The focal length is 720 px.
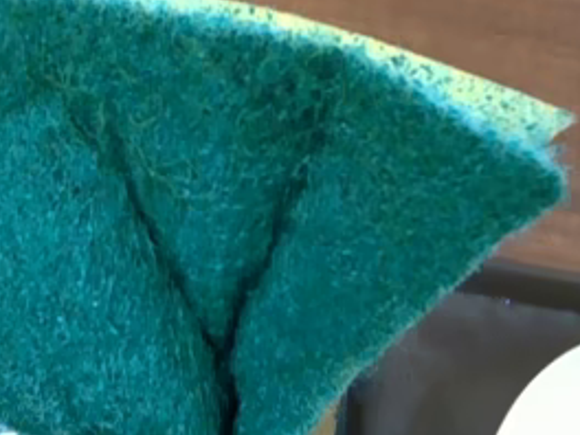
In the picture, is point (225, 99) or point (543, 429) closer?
point (225, 99)

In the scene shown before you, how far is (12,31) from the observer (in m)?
0.067

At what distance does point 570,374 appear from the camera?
1.068 ft

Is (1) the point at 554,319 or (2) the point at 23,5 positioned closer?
(2) the point at 23,5

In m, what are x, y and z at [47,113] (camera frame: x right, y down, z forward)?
(-0.025, -0.011, 0.069)

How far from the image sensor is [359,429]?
300 mm

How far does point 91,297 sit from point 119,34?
2.7cm

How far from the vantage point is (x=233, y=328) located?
0.078 metres

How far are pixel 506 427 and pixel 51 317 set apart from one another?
0.277 m

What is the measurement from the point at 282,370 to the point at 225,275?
11 millimetres

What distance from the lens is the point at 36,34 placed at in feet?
0.219

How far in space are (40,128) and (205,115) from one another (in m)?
0.017

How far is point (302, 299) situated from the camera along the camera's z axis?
0.239ft

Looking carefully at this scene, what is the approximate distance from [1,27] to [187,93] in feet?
0.064

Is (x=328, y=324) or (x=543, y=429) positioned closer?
(x=328, y=324)

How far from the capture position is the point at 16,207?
71mm

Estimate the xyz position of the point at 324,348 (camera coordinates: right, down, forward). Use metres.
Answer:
(0.003, 0.013, 0.072)

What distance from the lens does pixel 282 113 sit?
2.68 inches

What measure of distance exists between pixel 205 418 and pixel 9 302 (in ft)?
0.080

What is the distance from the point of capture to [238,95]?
0.222 ft

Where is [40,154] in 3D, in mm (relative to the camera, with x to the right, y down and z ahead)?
(-25, -6, 70)
